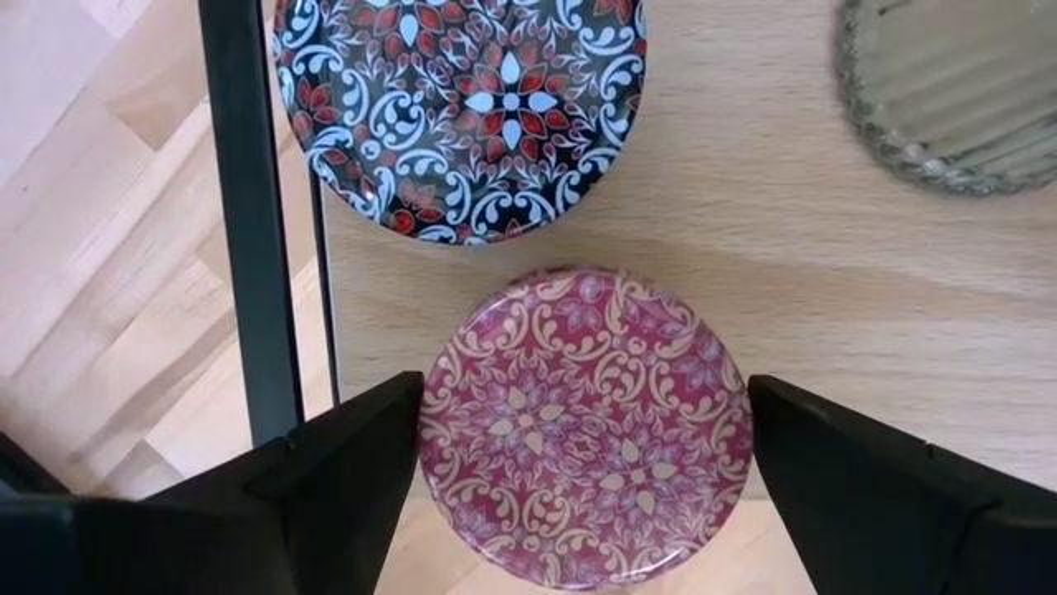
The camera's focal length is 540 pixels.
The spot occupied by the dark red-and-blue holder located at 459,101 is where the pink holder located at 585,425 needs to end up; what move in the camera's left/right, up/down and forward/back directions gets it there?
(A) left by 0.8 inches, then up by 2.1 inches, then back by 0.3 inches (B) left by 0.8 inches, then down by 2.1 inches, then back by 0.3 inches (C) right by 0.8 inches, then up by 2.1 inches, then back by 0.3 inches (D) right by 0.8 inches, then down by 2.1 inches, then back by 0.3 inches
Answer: A
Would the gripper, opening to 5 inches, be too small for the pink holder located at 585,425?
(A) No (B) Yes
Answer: A
